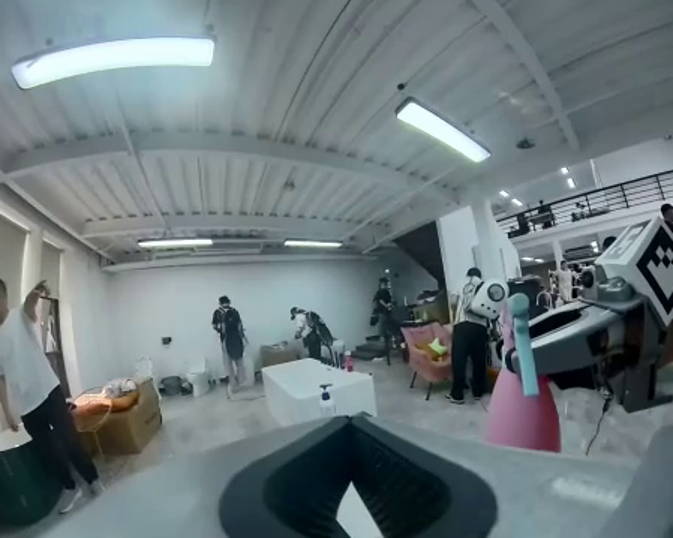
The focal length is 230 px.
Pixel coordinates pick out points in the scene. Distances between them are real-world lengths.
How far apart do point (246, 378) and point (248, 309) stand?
4.671 feet

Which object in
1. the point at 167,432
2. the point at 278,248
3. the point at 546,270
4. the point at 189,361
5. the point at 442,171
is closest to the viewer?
the point at 167,432

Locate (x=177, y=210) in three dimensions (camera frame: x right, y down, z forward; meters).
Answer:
(-2.267, -0.901, 2.898)

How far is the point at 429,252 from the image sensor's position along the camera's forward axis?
184.48 inches

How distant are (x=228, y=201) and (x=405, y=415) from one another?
354.3 centimetres

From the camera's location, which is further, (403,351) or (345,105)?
(403,351)

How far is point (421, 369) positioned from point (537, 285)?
6.505 feet

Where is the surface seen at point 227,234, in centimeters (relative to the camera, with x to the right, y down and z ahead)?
(-206.8, -69.3, 410.8)

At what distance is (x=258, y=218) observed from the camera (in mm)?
3579

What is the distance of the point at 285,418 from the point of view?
1.880 m

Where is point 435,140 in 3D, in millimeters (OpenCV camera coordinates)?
(1044, -1426, 2216)

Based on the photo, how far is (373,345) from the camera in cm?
517.5

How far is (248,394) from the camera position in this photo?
10.594ft

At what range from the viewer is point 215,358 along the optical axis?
13.071ft

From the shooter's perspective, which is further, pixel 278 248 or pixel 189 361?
pixel 278 248

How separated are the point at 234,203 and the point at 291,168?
1085mm

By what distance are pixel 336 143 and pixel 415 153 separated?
3.091 ft

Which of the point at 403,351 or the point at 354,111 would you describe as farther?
the point at 403,351

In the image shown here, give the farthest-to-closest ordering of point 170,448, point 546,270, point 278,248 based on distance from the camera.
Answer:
point 546,270
point 278,248
point 170,448

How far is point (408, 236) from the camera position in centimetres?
482.0

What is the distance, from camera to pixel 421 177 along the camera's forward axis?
2985 millimetres

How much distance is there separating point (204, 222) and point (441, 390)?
162.73 inches

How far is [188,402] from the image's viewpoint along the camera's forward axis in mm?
2914
